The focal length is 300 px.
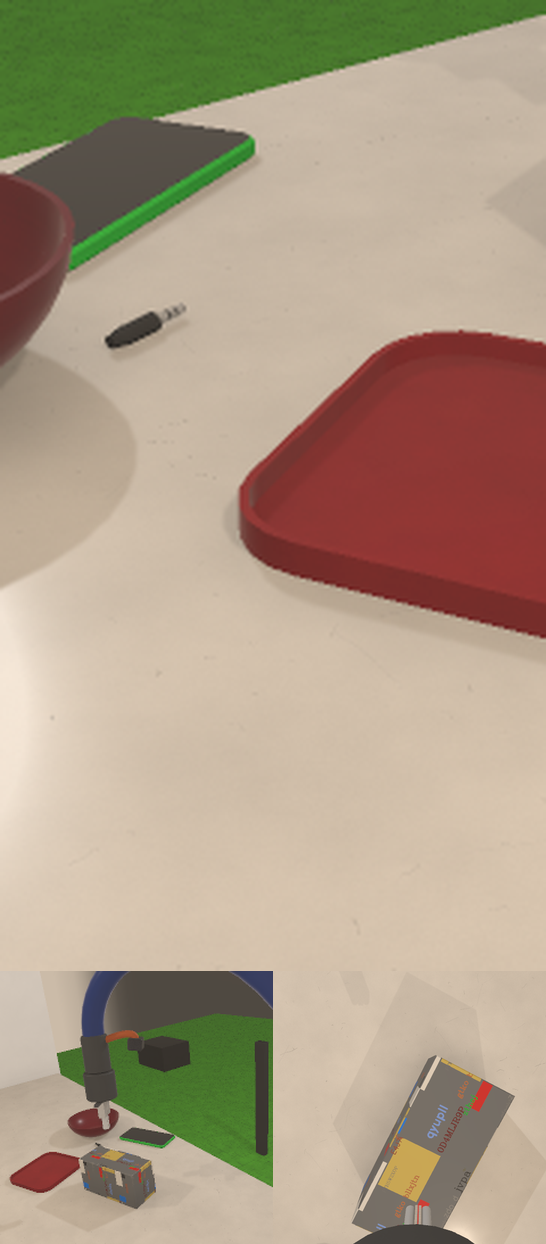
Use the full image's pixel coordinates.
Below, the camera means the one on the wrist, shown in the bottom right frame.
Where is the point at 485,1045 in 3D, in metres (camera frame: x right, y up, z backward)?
(0.079, 0.065, -0.308)

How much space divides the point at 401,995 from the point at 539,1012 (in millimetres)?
143

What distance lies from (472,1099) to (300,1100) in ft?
0.595

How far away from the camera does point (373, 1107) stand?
0.315m

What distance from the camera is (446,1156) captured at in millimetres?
239

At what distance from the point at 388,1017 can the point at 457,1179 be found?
0.174 meters

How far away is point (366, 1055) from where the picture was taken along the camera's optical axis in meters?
0.308

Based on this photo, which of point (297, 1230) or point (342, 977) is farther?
point (297, 1230)

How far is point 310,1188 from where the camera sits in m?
0.325

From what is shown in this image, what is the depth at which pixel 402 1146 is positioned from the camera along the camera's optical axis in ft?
0.778

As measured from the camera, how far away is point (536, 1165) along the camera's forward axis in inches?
12.82

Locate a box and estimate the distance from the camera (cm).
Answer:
(432, 1147), 23.7 cm

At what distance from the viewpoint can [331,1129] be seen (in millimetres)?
317

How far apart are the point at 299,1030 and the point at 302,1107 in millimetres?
78

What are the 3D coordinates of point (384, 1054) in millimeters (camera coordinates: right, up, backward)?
(-26, 54, -308)

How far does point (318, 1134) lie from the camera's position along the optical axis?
1.042ft
